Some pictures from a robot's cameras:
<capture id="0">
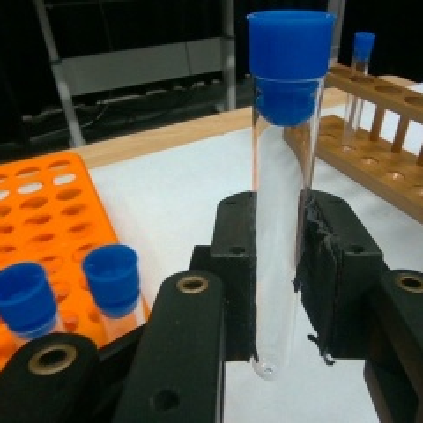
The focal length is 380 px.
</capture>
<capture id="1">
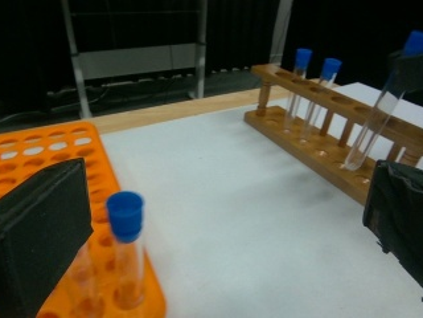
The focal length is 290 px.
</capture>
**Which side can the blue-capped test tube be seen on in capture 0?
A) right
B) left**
B) left

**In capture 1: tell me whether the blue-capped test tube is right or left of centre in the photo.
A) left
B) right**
B) right

